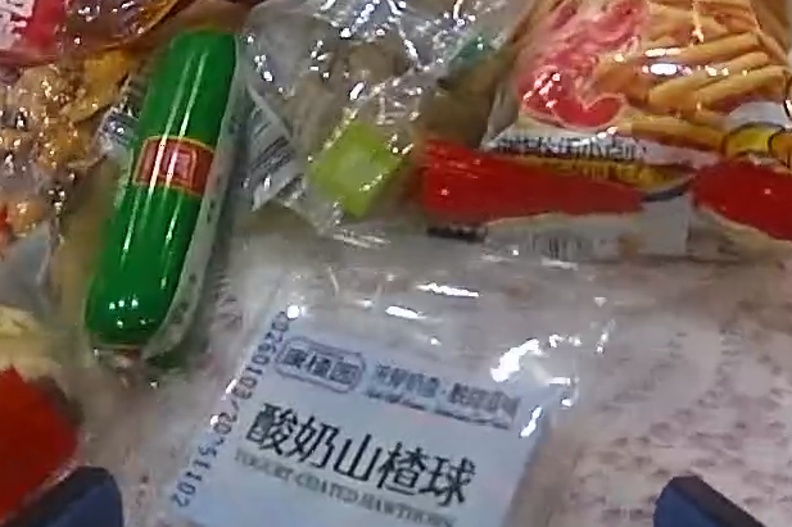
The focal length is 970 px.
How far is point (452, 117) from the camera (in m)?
0.161
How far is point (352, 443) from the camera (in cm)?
15.5
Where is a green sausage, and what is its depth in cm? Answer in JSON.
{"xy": [145, 286], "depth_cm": 16.7}
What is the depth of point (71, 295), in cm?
17.5
